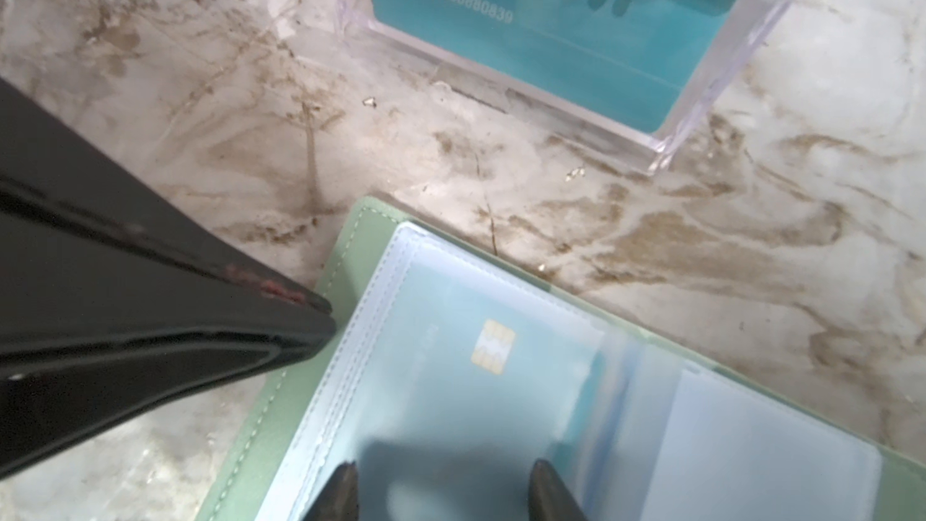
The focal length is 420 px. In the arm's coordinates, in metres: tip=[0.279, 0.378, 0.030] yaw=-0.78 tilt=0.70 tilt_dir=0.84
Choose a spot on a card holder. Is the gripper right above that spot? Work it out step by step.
Card holder: at (250, 461)
Spot straight below the gripper: (441, 480)
Offset right in the image ≈ -0.047 m
Offset up in the image ≈ 0.003 m
Image right, in the arm's axes = (cos(yaw), sin(yaw)) = (cos(-0.78), sin(-0.78)) = (0.711, -0.703)
Image up, in the arm's axes = (-sin(yaw), cos(yaw)) = (0.703, 0.711)
Move = offset right × image right + offset up × image up = -0.047 × (0.711, -0.703) + 0.003 × (0.703, 0.711) = (-0.031, 0.035) m
Goal = tip + move = (0.279, 0.378) + (-0.031, 0.035) = (0.248, 0.413) m
Distance to move = √((-0.031)² + 0.035²) = 0.047 m
Lined up (within 0.02 m)? 0.047 ≥ 0.02, so no
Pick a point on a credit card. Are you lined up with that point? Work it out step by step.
Credit card: at (470, 396)
Spot straight below the gripper: (441, 480)
Offset right in the image ≈ 0.008 m
Offset up in the image ≈ 0.018 m
Image right, in the arm's axes = (cos(yaw), sin(yaw)) = (cos(-0.78), sin(-0.78)) = (0.711, -0.703)
Image up, in the arm's axes = (-sin(yaw), cos(yaw)) = (0.703, 0.711)
Move = offset right × image right + offset up × image up = 0.008 × (0.711, -0.703) + 0.018 × (0.703, 0.711) = (0.018, 0.007) m
Goal = tip + move = (0.279, 0.378) + (0.018, 0.007) = (0.297, 0.385) m
Distance to move = √(0.018² + 0.007²) = 0.019 m
Lined up (within 0.02 m)? 0.019 < 0.02, so yes
